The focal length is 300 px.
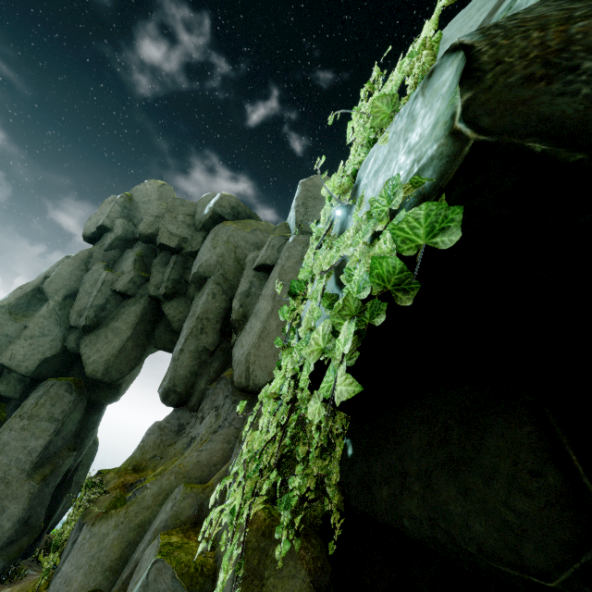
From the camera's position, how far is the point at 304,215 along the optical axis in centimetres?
1065

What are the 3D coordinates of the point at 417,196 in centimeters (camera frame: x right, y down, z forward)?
(49, -40, 120)

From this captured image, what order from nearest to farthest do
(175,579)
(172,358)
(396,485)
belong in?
(396,485)
(175,579)
(172,358)

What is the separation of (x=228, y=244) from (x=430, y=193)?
11.3 metres

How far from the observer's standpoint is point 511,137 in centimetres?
91

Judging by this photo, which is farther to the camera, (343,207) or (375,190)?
(343,207)

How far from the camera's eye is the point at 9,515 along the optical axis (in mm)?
10188

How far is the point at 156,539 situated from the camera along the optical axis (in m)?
4.81

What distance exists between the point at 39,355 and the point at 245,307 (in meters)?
10.5

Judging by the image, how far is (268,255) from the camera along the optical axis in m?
9.86

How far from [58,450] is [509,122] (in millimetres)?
16550

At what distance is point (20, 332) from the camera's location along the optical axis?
13.5 metres

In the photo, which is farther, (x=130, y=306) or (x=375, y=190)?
(x=130, y=306)

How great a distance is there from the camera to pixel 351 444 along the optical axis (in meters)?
3.81

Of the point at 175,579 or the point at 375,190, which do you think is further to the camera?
the point at 175,579

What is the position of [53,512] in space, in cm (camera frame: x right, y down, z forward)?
(-1029, 919, 1254)

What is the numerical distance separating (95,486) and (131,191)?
627 inches

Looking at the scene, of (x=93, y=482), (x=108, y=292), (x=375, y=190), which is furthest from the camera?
(x=108, y=292)

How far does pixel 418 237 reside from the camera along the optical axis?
85 centimetres

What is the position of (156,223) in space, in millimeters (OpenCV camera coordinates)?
(-7260, -3787, 15438)

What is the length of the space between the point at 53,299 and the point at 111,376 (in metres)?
4.93

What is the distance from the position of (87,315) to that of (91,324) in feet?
1.34

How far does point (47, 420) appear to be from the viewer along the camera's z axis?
11883 mm
